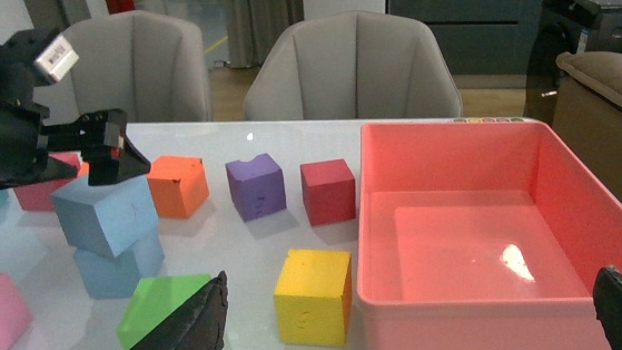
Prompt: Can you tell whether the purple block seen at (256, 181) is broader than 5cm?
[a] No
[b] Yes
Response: [b]

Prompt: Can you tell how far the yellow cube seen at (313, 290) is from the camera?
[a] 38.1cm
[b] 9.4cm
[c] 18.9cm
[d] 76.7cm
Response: [a]

